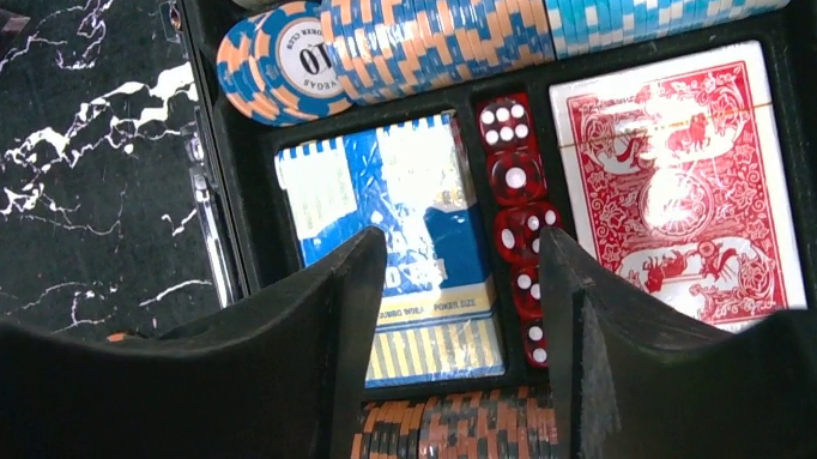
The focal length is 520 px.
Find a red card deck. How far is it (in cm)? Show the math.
Position in the image: (666, 130)
Edge pixels: (574, 219), (784, 178)
Size in pixels = √((784 − 574)² + (219 − 178)²) = 214 px
True size ≈ 6.4 cm
Depth = focal length × true size / size in pixels = 520 × 6.4 / 214 = 15.6 cm
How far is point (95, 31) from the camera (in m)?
0.228
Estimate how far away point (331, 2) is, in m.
0.158
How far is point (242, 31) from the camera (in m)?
0.173
